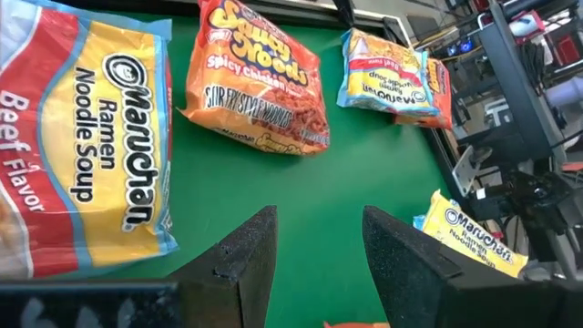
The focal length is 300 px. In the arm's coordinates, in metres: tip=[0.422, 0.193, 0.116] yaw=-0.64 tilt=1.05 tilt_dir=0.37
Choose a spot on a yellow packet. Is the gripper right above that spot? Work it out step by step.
Yellow packet: at (448, 224)
Spot straight below the gripper: (207, 252)
Error right in the picture ≈ 0.288 m
Error up in the picture ≈ 0.066 m
Picture right, in the arm's axes = (cos(yaw), sin(yaw)) = (cos(-0.64), sin(-0.64)) = (0.802, -0.597)
Picture up, in the arm's axes = (-sin(yaw), cos(yaw)) = (0.597, 0.802)
Move = error right · picture right + error up · picture up = 0.288 · (0.802, -0.597) + 0.066 · (0.597, 0.802) = (0.270, -0.119) m
Target = tip + move = (0.422, 0.193) + (0.270, -0.119) = (0.692, 0.074) m
Length of the move = √(0.270² + (-0.119)²) = 0.295 m
Lined up (within 0.02 m)? 0.295 ≥ 0.02, so no
